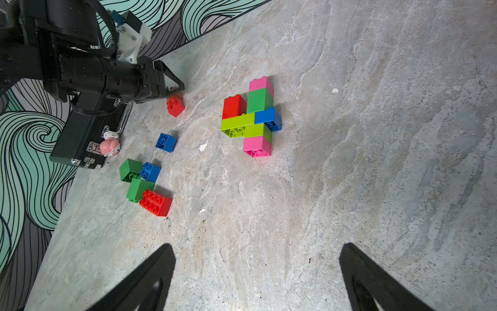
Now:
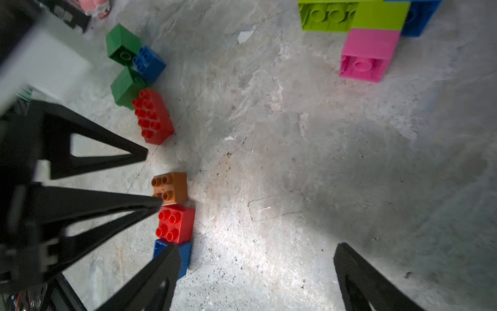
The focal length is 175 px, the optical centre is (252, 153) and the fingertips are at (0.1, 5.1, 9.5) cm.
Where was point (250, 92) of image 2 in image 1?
[210, 178]
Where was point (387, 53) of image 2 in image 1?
[260, 146]
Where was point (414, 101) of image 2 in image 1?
[287, 161]
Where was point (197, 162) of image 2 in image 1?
[185, 233]
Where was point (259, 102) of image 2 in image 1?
[216, 182]
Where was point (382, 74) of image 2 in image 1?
[269, 152]
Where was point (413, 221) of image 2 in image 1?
[303, 226]
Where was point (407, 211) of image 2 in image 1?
[299, 221]
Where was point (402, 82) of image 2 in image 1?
[280, 152]
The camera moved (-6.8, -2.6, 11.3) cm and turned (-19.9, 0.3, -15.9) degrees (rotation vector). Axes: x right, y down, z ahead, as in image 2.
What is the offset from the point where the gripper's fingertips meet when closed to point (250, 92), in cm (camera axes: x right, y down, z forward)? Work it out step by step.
Same point in image 1: (210, 178)
Lens distortion: small
Corrected for the turn = (210, 178) rotated by (19.9, -0.3, 15.9) degrees = (211, 104)
Disparity in x = 211 - 250 = -39 px
Pixels from centre = 211 - 252 = -41 px
Depth = (focal length * move right - pixels from centre * move ahead) / disparity = (175 * (-6.8) - (-41) * 11.3) / (-39) = (-1190 - (-463.3)) / (-39) = -726.7 / (-39) = 18.6 cm
Right of the camera ≈ -0.2 cm
Down from the camera ≈ -6.1 cm
Offset = (right, down, depth) - fingertips = (-0.2, -6.1, 18.6) - (0.1, 5.1, 9.5) = (-0.3, -11.2, 9.1) cm
Between the fingers? no
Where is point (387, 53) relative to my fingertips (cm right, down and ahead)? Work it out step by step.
Same point in image 1: (260, 146)
Lens distortion: small
Corrected for the turn = (260, 146) rotated by (19.9, -0.3, 15.9) degrees = (270, 85)
Disparity in x = 270 - 387 = -117 px
Pixels from centre = 270 - 252 = 18 px
Depth = (focal length * move right - pixels from centre * move ahead) / disparity = (175 * (-6.8) - 18 * 11.3) / (-117) = (-1190 - 203.4) / (-117) = -1393.4 / (-117) = 11.9 cm
Right of the camera ≈ 9.2 cm
Down from the camera ≈ -6.4 cm
Offset = (right, down, depth) - fingertips = (9.2, -6.4, 11.9) - (0.1, 5.1, 9.5) = (9.1, -11.5, 2.4) cm
Between the fingers? no
